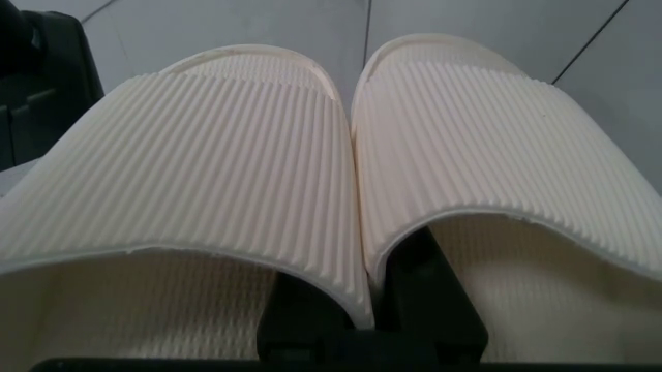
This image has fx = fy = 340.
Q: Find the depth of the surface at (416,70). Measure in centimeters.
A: Approximately 13.4 cm.
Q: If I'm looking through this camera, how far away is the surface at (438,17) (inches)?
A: Approximately 14.9 in.
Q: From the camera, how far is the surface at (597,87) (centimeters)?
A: Approximately 25.1 cm.
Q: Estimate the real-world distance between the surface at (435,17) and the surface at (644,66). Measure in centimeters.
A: Approximately 21.6 cm.
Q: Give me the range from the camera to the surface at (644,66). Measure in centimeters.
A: Approximately 22.0 cm.
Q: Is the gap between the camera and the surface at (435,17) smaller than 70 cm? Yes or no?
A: Yes.
